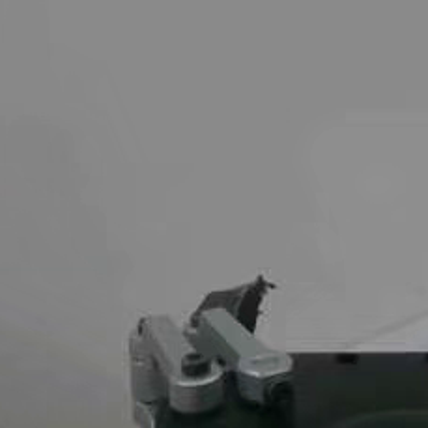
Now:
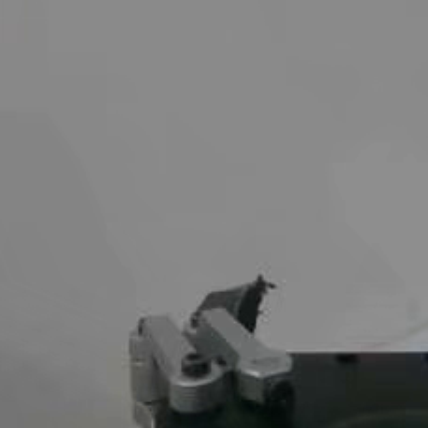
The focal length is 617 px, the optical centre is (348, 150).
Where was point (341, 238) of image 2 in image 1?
[348, 223]
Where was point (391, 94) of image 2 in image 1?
[397, 79]
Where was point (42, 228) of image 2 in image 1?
[50, 215]
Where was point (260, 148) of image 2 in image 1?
[267, 134]
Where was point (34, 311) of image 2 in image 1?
[44, 296]
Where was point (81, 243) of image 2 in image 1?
[89, 230]
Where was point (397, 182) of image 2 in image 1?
[403, 167]
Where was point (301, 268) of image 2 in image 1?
[309, 253]
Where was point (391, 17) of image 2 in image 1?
[397, 2]
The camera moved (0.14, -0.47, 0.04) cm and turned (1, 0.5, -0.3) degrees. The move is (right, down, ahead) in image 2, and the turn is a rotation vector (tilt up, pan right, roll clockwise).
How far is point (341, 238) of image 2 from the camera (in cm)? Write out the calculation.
Match in image 1: (348, 223)
Lens distortion: small
With the camera's turn undone = (348, 223) rotated by (-1, -0.5, 0.3) degrees = (342, 234)
Disparity in y = 234 − 238 = -4 px, too small to triangulate
Depth by eye ≈ 72.1 cm
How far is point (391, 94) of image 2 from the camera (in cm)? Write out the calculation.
Match in image 1: (397, 79)
Lens distortion: small
With the camera's turn undone = (397, 79) rotated by (-1, -0.5, 0.3) degrees = (392, 90)
Disparity in y = 90 − 94 = -4 px, too small to triangulate
Depth by eye ≈ 70.0 cm
